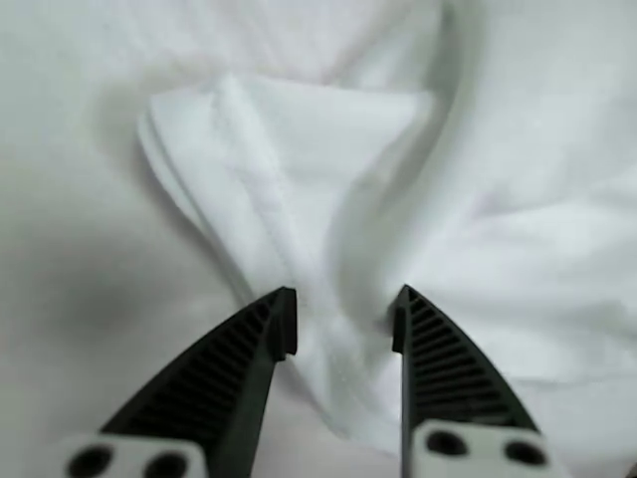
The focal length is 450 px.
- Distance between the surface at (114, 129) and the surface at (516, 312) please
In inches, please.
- Approximately 5.3 in
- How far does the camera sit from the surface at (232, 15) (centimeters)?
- Approximately 11.1 cm
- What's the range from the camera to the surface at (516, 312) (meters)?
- Approximately 0.151 m
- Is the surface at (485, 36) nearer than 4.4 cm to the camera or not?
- No
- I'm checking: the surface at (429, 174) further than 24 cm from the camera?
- No
